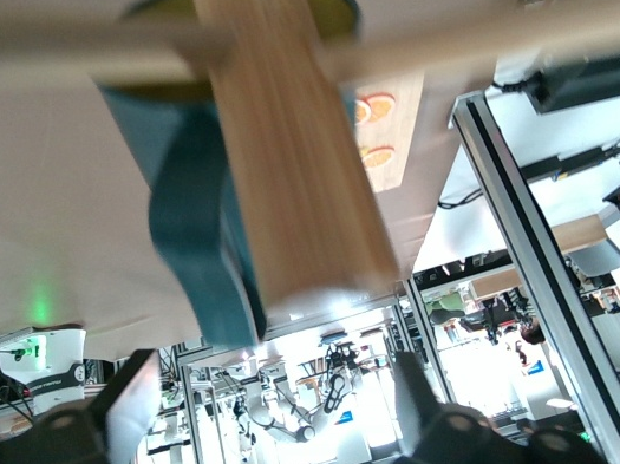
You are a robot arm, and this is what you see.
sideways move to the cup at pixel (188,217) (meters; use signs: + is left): +0.017
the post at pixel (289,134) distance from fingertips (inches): 4.5
